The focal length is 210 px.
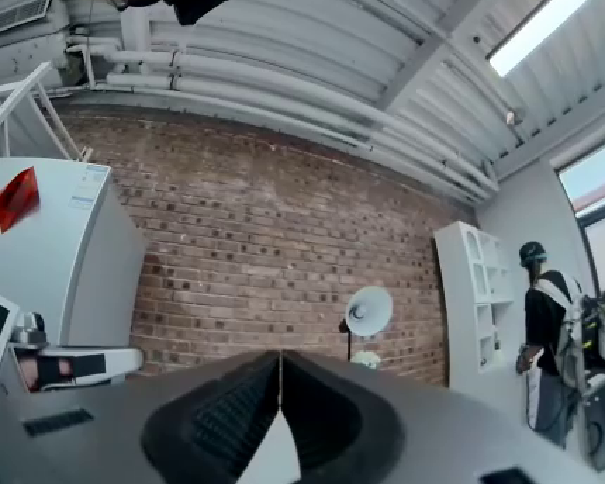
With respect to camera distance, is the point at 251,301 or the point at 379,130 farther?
the point at 379,130

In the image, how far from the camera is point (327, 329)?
115.0 cm

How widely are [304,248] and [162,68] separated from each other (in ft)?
4.839

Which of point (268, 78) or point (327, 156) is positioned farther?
point (327, 156)

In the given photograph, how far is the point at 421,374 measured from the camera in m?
1.314

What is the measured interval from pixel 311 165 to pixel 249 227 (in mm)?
702

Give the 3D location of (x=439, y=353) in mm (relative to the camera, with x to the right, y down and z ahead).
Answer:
(1109, 884, 1446)

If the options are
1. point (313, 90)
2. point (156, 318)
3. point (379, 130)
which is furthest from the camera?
point (379, 130)

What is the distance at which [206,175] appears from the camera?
1159 mm

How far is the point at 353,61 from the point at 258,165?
43.19 inches

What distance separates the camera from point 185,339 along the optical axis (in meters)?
0.850

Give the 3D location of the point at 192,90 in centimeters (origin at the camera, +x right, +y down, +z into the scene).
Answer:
(-68.1, -96.6, 107.0)

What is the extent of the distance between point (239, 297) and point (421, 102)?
2137 mm

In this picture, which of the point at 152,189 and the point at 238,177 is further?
the point at 238,177

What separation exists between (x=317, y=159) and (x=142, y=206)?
1.227m

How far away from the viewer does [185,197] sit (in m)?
1.064

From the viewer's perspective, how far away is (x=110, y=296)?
0.519m

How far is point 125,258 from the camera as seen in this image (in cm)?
62.4

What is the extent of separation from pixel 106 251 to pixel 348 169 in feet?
5.375

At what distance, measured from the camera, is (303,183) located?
4.678 feet

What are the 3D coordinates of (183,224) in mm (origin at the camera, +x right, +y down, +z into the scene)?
(-626, -94, 1018)

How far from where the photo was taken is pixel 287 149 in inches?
58.29

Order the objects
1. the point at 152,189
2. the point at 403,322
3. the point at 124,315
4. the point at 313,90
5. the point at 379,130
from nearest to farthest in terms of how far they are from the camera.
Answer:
the point at 124,315, the point at 152,189, the point at 313,90, the point at 403,322, the point at 379,130
